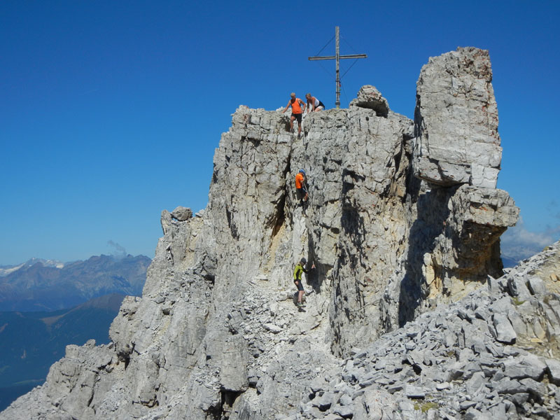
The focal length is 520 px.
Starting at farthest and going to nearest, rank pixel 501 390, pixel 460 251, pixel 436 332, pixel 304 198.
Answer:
pixel 304 198, pixel 460 251, pixel 436 332, pixel 501 390

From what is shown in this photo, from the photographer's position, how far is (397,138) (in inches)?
963

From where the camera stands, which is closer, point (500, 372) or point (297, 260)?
point (500, 372)

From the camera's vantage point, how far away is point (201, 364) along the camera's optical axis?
31.6 meters

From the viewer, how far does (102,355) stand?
1853 inches

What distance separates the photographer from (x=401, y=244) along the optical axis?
2383cm

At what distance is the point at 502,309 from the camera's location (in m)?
12.1

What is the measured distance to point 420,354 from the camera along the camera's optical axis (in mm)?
12359

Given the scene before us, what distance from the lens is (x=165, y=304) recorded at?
3966cm

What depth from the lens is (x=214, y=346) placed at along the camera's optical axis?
30953 mm

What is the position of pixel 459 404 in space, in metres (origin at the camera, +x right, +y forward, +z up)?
(3.55, 10.38, -3.84)

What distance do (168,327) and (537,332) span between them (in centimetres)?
3040

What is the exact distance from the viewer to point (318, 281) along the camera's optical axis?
29.8 metres

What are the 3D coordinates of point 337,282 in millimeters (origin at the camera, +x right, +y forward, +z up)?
(2987, 27125, -3747)

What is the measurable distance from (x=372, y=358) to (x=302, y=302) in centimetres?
1617

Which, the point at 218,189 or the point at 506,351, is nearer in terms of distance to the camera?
the point at 506,351

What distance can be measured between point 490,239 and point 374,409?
304 inches

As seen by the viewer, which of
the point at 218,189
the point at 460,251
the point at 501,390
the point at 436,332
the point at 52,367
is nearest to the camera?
the point at 501,390

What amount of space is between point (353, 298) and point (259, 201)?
37.7 feet

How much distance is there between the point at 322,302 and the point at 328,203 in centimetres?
546

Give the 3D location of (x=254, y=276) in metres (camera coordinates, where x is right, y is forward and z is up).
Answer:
(-1.59, 32.59, -4.15)

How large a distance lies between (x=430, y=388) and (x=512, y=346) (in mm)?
1971

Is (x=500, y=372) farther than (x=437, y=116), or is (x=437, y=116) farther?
(x=437, y=116)
